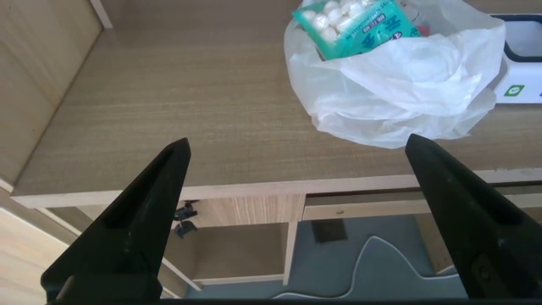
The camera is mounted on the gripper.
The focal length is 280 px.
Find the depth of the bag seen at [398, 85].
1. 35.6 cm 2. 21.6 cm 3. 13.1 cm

2

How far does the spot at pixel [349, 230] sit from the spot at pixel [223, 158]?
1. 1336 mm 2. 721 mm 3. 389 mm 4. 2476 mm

2

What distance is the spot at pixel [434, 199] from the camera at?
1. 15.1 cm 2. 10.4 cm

2

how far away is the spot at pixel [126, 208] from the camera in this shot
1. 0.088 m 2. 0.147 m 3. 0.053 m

1

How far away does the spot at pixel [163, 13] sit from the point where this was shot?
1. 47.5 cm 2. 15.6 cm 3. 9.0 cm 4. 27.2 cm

1

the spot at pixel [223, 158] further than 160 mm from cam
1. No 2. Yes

2

